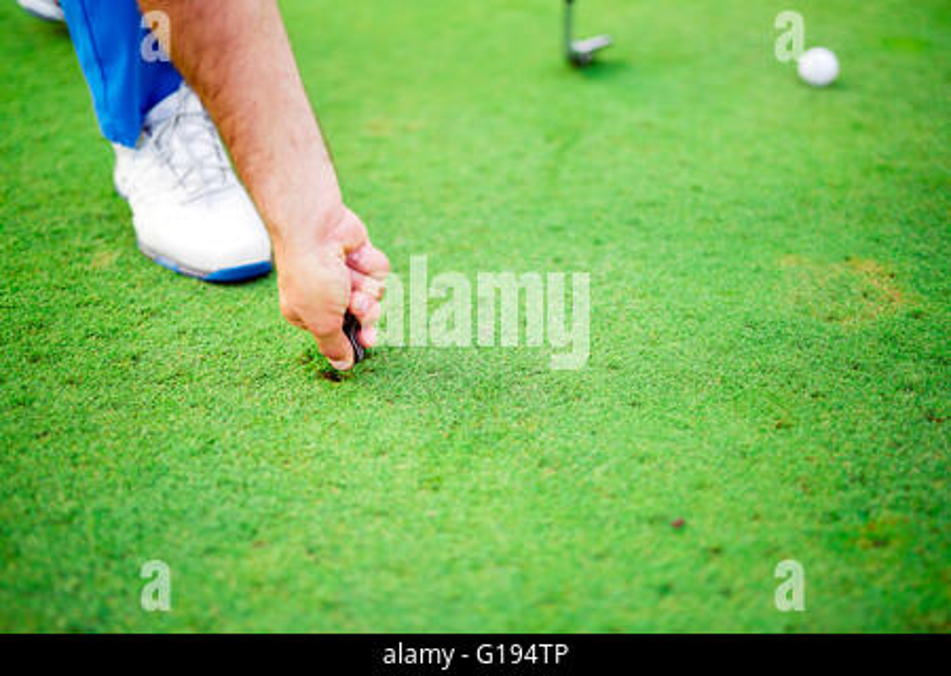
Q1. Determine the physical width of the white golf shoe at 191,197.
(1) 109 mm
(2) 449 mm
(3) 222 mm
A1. (1)

